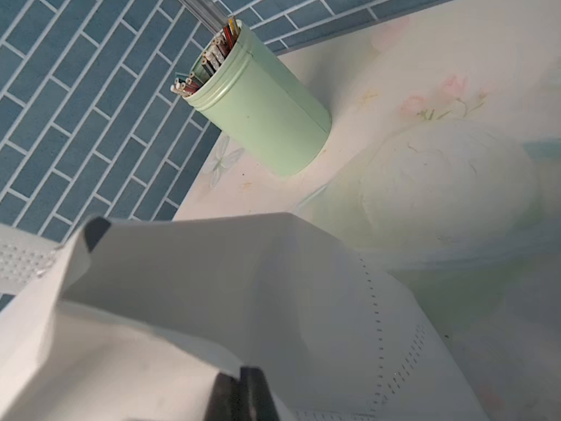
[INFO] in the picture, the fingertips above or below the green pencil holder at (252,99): below
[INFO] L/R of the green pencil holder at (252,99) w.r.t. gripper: right
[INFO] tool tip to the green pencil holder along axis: 33.9 centimetres
